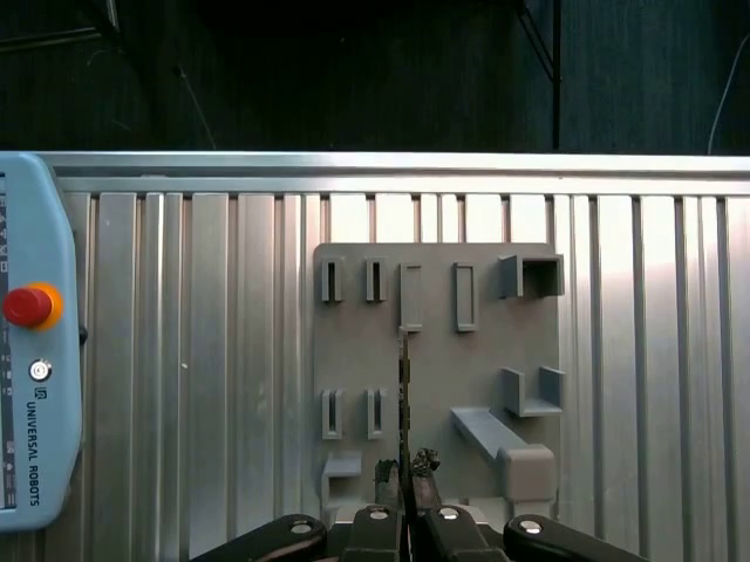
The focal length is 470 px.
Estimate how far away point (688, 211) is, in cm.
41.6
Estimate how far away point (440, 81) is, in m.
1.276
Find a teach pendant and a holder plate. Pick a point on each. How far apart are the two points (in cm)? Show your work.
Teach pendant: at (35, 353), depth: about 35.5 cm
Holder plate: at (435, 353), depth: about 39.5 cm
Gap in the image plane: about 31.4 cm
Depth gap = 39.5 - 35.5 = 4.0 cm
Distance = sqrt(gap in the image plane^2 + depth gap^2) = sqrt(31.4^2 + 4.0^2) = 31.7 cm
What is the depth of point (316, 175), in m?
0.408
